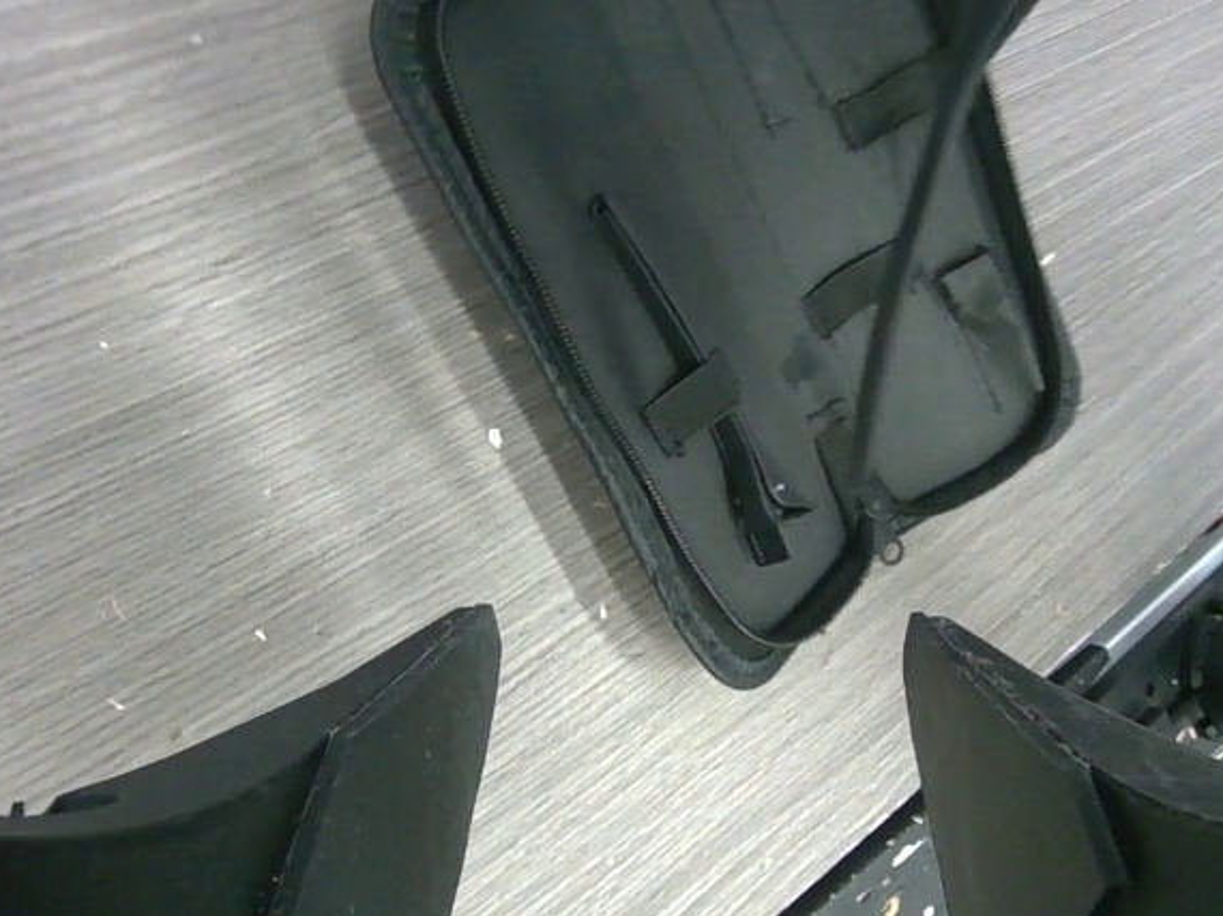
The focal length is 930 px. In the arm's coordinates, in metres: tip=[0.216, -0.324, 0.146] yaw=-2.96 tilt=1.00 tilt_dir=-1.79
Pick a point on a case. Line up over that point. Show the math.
Case: pixel (749, 213)
Where the gripper would land: (461, 587)
Error right in the image ≈ 0.089 m
Error up in the image ≈ 0.118 m
Image right, in the arm's axes = (cos(yaw), sin(yaw)) = (cos(-2.96), sin(-2.96)) = (-0.984, -0.181)
Image up, in the arm's axes = (-sin(yaw), cos(yaw)) = (0.181, -0.984)
Move = error right · image right + error up · image up = 0.089 · (-0.984, -0.181) + 0.118 · (0.181, -0.984) = (-0.066, -0.132) m
Goal = tip + move = (0.216, -0.324) + (-0.066, -0.132) = (0.150, -0.456) m
Distance to move = √((-0.066)² + (-0.132)²) = 0.148 m
Lined up to begin with (within 0.02 m)? 0.148 ≥ 0.02, so no
